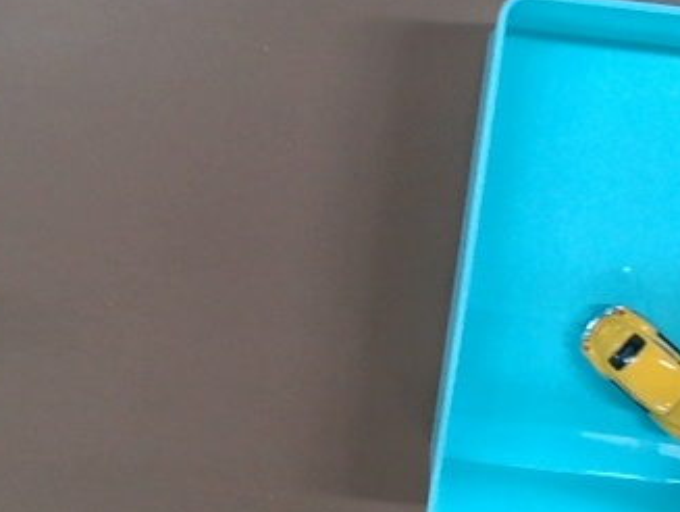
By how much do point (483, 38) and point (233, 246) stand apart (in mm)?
213

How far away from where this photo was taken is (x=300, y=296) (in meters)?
0.553

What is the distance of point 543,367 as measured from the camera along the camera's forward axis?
1.825ft

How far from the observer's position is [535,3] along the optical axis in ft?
1.387

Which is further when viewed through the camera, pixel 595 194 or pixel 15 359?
pixel 15 359

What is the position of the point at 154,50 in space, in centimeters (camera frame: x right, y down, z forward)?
(-12.0, -13.3, 52.2)

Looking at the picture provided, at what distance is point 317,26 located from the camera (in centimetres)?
51.5

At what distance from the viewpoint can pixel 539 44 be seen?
510 millimetres

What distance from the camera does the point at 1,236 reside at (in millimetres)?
552

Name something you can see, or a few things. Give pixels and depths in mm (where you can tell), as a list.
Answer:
- car [651,375]: 520 mm
- bin [464,298]

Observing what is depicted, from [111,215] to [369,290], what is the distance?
7.17 inches

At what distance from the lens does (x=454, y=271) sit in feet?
1.789

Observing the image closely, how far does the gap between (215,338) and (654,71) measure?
1.114ft

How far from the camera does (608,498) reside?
1.782ft

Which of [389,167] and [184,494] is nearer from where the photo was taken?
[389,167]

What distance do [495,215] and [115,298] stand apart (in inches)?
10.49

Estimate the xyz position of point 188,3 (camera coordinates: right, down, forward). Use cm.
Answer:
(-9.7, -16.2, 51.5)

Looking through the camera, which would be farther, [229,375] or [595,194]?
[229,375]
